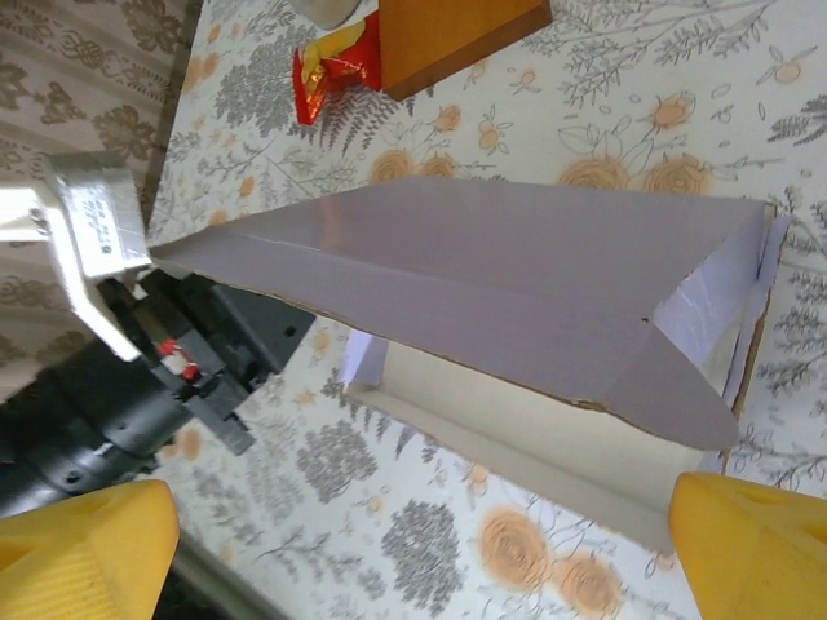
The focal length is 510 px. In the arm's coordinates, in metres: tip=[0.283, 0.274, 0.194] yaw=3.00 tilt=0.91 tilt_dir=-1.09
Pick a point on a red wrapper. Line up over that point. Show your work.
Red wrapper: at (343, 63)
Going straight down, the gripper lands at: (653, 462)
Offset right in the image ~ -0.161 m
Offset up in the image ~ 0.271 m
Image right, in the arm's axes = (cos(yaw), sin(yaw)) = (cos(3.00), sin(3.00)) = (-0.990, 0.141)
Image up, in the arm's axes = (-sin(yaw), cos(yaw)) = (-0.141, -0.990)
Move = offset right * image right + offset up * image up = -0.161 * (-0.990, 0.141) + 0.271 * (-0.141, -0.990) = (0.121, -0.291) m
Target = tip + move = (0.283, 0.274) + (0.121, -0.291) = (0.404, -0.017) m
Distance to move = sqrt(0.121**2 + (-0.291)**2) = 0.315 m
Lined up to begin with (within 0.02 m)? 0.315 >= 0.02, so no
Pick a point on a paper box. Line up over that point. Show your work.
Paper box: at (552, 317)
Going straight down, the gripper lands at: (653, 462)
Offset right in the image ~ 0.017 m (measured in the arm's xy plane; from this camera angle, the point appears left of the landing spot)
Offset up in the image ~ 0.039 m
Image right, in the arm's axes = (cos(yaw), sin(yaw)) = (cos(3.00), sin(3.00)) = (-0.990, 0.141)
Image up, in the arm's axes = (-sin(yaw), cos(yaw)) = (-0.141, -0.990)
Move = offset right * image right + offset up * image up = 0.017 * (-0.990, 0.141) + 0.039 * (-0.141, -0.990) = (-0.022, -0.036) m
Target = tip + move = (0.283, 0.274) + (-0.022, -0.036) = (0.261, 0.238) m
Distance to move = sqrt((-0.022)**2 + (-0.036)**2) = 0.042 m
Lined up to begin with (within 0.02 m)? 0.042 >= 0.02, so no
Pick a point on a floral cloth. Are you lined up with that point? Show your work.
Floral cloth: at (349, 517)
Going straight down, the gripper lands at: (653, 462)
Offset right in the image ~ -0.194 m
Offset up in the image ~ -0.037 m
Image right, in the arm's axes = (cos(yaw), sin(yaw)) = (cos(3.00), sin(3.00)) = (-0.990, 0.141)
Image up, in the arm's axes = (-sin(yaw), cos(yaw)) = (-0.141, -0.990)
Move = offset right * image right + offset up * image up = -0.194 * (-0.990, 0.141) + (-0.037) * (-0.141, -0.990) = (0.197, 0.009) m
Target = tip + move = (0.283, 0.274) + (0.197, 0.009) = (0.480, 0.283) m
Distance to move = sqrt(0.197**2 + 0.009**2) = 0.197 m
Lined up (within 0.02 m)? 0.197 >= 0.02, so no
